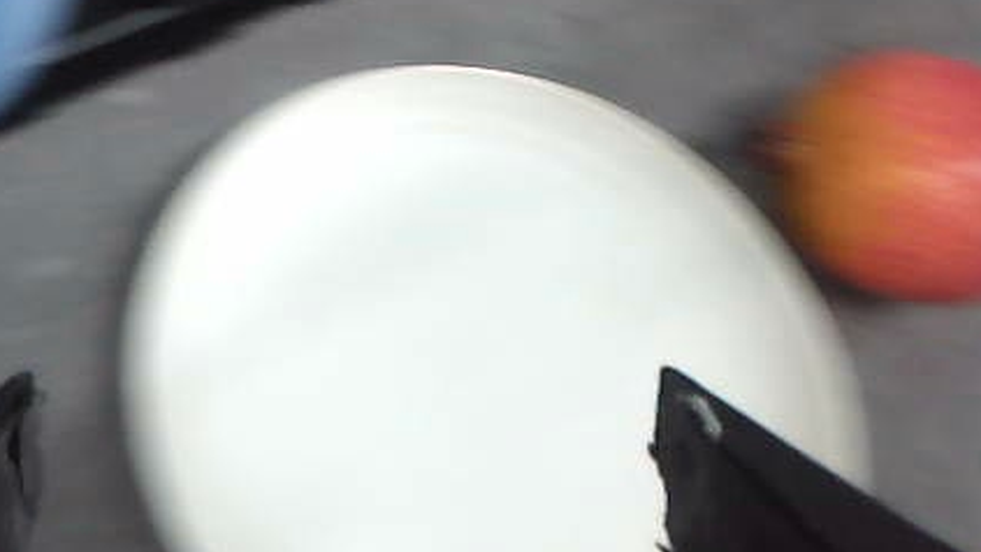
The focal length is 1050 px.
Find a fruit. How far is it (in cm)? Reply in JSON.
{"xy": [914, 154], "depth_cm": 31.4}
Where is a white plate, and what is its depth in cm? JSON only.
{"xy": [420, 291], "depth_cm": 33.5}
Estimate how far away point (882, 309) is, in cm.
36.4
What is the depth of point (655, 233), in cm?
35.1
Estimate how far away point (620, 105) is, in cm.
38.8
